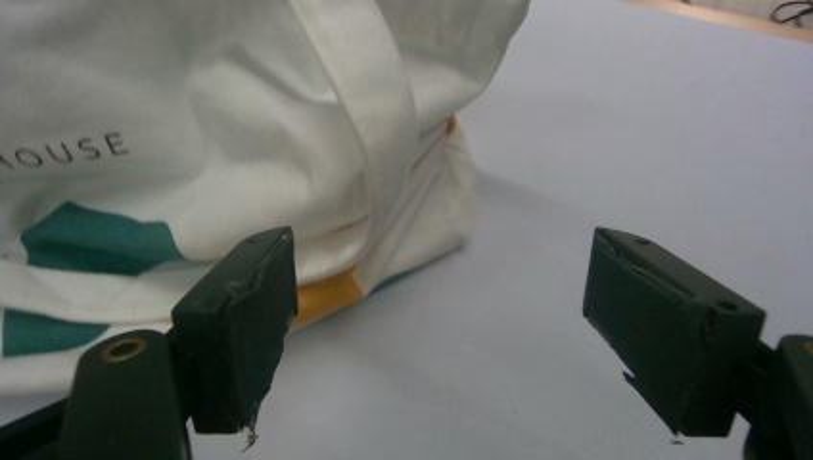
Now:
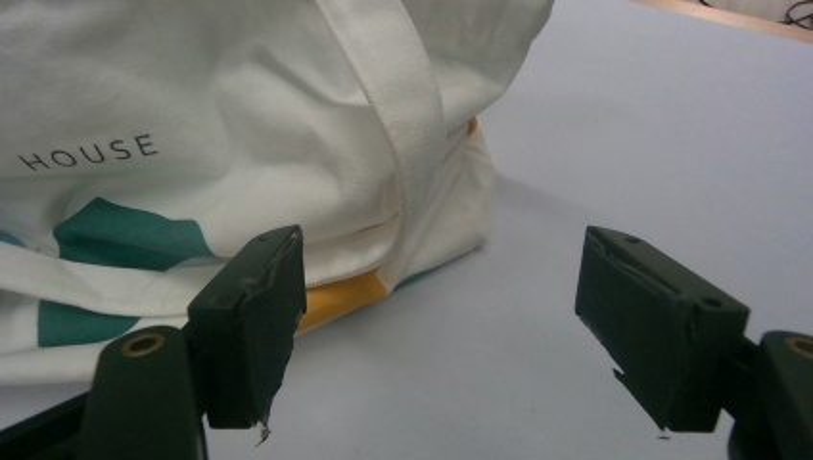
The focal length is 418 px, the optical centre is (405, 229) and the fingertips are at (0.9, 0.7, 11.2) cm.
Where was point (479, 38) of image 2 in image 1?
[456, 35]
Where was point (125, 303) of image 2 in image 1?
[95, 310]
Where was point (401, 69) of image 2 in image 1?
[371, 69]
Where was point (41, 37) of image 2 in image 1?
[3, 32]
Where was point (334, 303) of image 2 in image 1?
[309, 306]
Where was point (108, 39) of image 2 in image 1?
[75, 34]
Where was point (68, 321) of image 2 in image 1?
[34, 329]
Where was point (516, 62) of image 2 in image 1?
[495, 60]
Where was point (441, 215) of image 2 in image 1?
[421, 214]
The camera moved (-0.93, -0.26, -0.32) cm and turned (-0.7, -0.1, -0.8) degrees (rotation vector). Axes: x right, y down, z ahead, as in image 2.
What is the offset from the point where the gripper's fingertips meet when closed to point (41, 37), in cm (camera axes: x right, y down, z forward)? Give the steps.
Match in image 1: (3, 32)
Lens distortion: small
Corrected for the turn = (3, 32) rotated by (0.7, 0.1, 0.8) degrees = (5, 20)
Disparity in x = 5 − 41 = -36 px
Pixels from centre = 5 − 405 = -400 px
Depth = (focal length × move right − pixels from centre × move ahead) / disparity = (418 × (-0.93) − (-400) × (-0.32)) / (-36) = (-388.74 − 128) / (-36) = -516.74 / (-36) = 14.4 cm
Right of the camera = (x − centre x) × depth / focal length = (41 − 405) × 14.4 / 418 = -12.5 cm
Down from the camera = (y − centre y) × depth / focal length = (37 − 229) × 14.4 / 418 = -6.6 cm
From the fingertips = (right, down, depth) − fingertips = (-12.5, -6.6, 14.4) − (0.9, 0.7, 11.2) = (-13.4, -7.3, 3.2) cm
Would closing now pinch that exact spot? no
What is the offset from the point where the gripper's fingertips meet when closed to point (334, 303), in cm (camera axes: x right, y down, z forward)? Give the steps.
Match in image 1: (309, 306)
Lens distortion: small
Corrected for the turn = (309, 306) rotated by (0.7, 0.1, 0.8) degrees = (309, 299)
Disparity in x = 309 − 334 = -25 px
Pixels from centre = 309 − 405 = -96 px
Depth = (focal length × move right − pixels from centre × move ahead) / disparity = (418 × (-0.93) − (-96) × (-0.32)) / (-25) = (-388.74 − 30.72) / (-25) = -419.46 / (-25) = 16.8 cm
Right of the camera = (x − centre x) × depth / focal length = (334 − 405) × 16.8 / 418 = -2.9 cm
Down from the camera = (y − centre y) × depth / focal length = (303 − 229) × 16.8 / 418 = 3.0 cm
From the fingertips = (right, down, depth) − fingertips = (-2.9, 3.0, 16.8) − (0.9, 0.7, 11.2) = (-3.8, 2.3, 5.6) cm
Would closing now pinch that exact spot? no
